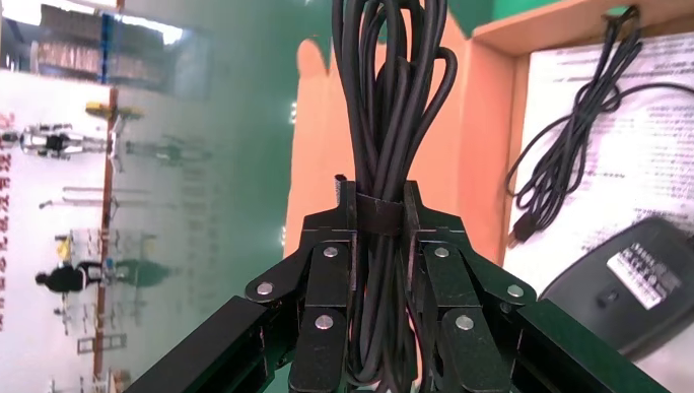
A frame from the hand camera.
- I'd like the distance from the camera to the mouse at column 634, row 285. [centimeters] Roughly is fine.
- Looks like 24 centimeters.
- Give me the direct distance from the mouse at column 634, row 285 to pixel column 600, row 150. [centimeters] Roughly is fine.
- It's about 8 centimeters.
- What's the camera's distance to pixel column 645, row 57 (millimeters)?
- It's about 241 millimeters away.
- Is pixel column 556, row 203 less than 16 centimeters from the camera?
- No.
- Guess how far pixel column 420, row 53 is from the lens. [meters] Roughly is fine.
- 0.15 meters, roughly.
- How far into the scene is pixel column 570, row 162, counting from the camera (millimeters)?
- It's 271 millimeters away.
